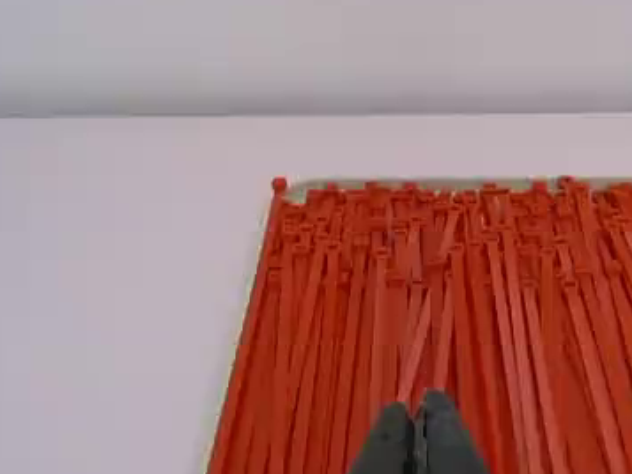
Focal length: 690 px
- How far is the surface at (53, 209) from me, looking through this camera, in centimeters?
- It's 47.4cm away.
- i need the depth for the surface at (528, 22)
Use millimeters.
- About 526mm from the camera.
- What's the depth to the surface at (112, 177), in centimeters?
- 50.1cm.
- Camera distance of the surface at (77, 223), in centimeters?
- Its depth is about 45.9cm.
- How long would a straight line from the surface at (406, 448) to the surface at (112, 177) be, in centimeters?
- Roughly 45.4cm in a straight line.
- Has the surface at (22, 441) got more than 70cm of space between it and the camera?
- no
